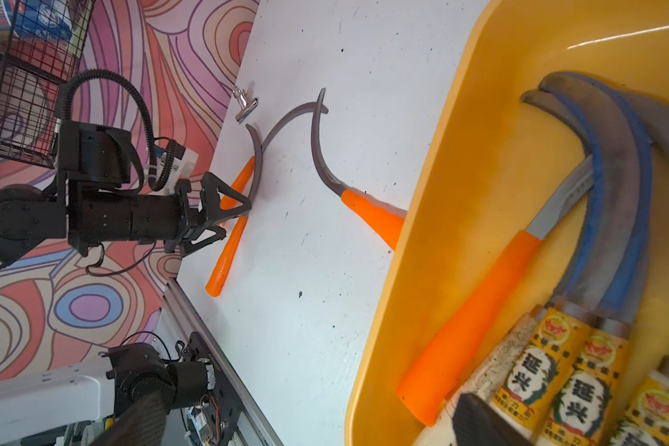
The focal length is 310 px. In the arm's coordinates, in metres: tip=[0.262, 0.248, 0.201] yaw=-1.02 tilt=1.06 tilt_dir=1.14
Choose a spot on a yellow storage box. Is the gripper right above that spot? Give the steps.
Yellow storage box: pixel (598, 19)
Where the gripper would land: (487, 384)
Error right in the image: about 0.107 m
Error up in the image: about 0.212 m
Image right, in the arm's axes = (cos(yaw), sin(yaw)) = (cos(-1.02), sin(-1.02)) = (0.523, -0.852)
Image up, in the arm's axes = (-sin(yaw), cos(yaw)) = (0.852, 0.523)
Move = error right * image right + error up * image up = 0.107 * (0.523, -0.852) + 0.212 * (0.852, 0.523) = (0.237, 0.020) m
Target = tip + move = (0.262, 0.248) + (0.237, 0.020) = (0.499, 0.268) m
Length of the move = sqrt(0.237^2 + 0.020^2) = 0.238 m
Lined up (within 0.02 m)? 0.238 >= 0.02, so no
